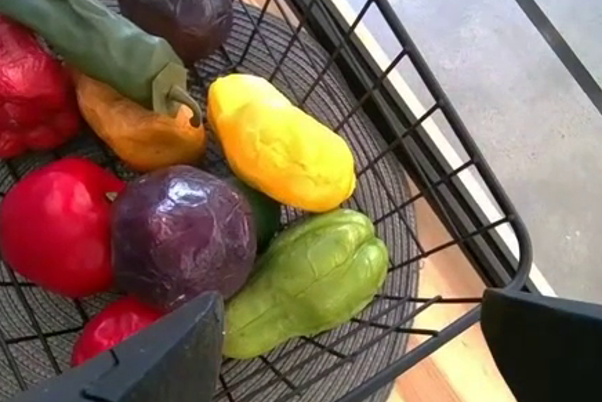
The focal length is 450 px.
- jaw alignment to the pepper @ (x=129, y=58) (inches; positive means right and up): -3.8, 2.3
- nearer to end effector the green vegetable @ (x=315, y=281) vs the red fruit @ (x=54, y=209): green vegetable
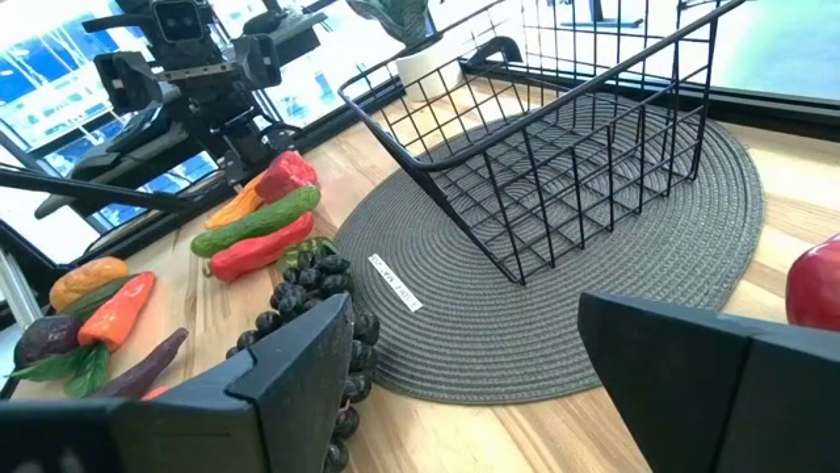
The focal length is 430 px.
- nearer to end effector the red apple vs the basket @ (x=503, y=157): red apple
